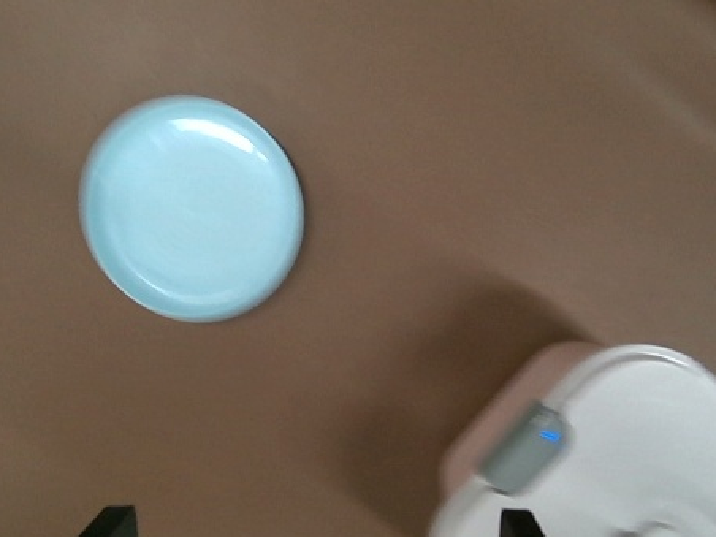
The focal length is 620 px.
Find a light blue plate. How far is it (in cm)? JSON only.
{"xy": [190, 197], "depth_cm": 52.8}
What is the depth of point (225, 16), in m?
0.513
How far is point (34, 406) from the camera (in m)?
0.570
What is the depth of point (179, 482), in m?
0.583
